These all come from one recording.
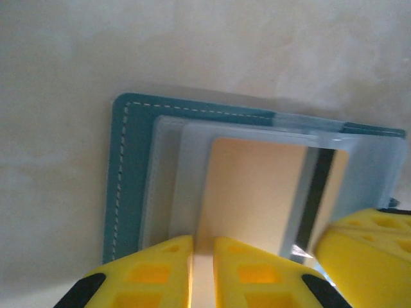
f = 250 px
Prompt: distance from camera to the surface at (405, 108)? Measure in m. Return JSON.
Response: {"result_m": 0.146}

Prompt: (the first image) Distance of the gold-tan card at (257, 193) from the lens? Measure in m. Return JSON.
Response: {"result_m": 0.099}

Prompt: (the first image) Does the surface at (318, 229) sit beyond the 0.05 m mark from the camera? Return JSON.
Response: {"result": true}

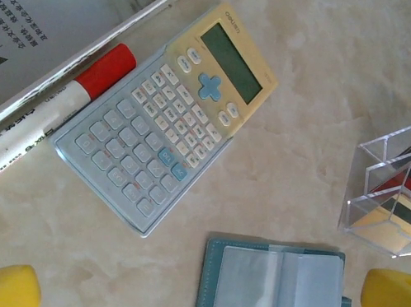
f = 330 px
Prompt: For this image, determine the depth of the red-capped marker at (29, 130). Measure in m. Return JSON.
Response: {"result_m": 0.167}

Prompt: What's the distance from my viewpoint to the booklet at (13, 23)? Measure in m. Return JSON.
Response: {"result_m": 0.145}

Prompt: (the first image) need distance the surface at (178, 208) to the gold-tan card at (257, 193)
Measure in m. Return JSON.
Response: {"result_m": 0.032}

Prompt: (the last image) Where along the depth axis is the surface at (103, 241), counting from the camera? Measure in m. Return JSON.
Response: {"result_m": 0.198}

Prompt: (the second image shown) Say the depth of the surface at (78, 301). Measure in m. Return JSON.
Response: {"result_m": 0.187}

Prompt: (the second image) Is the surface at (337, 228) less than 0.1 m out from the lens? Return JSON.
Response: {"result": false}

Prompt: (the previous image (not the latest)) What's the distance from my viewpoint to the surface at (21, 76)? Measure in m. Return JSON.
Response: {"result_m": 0.062}

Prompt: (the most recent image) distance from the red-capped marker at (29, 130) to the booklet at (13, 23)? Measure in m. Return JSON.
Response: {"result_m": 0.052}

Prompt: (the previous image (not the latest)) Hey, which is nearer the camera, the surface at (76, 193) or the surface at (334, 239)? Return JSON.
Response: {"result": "surface at (76, 193)"}

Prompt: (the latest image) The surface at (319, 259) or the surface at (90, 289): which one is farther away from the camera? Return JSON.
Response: {"result": "surface at (319, 259)"}

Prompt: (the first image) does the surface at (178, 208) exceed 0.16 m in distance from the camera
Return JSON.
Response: {"result": false}

